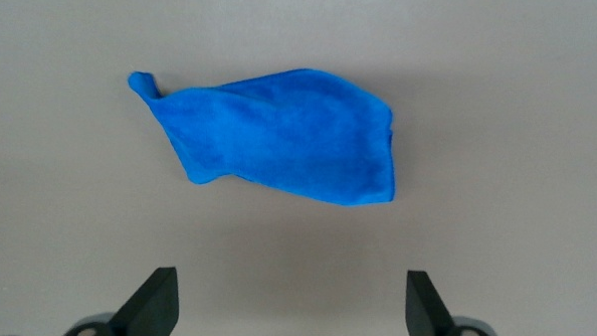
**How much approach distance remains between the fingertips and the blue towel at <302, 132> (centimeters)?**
The axial distance from the jaws to the blue towel at <302, 132> is 27 cm.

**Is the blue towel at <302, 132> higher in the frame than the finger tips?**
Yes.

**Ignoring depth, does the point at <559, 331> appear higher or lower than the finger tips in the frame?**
The point at <559, 331> is lower in the frame.

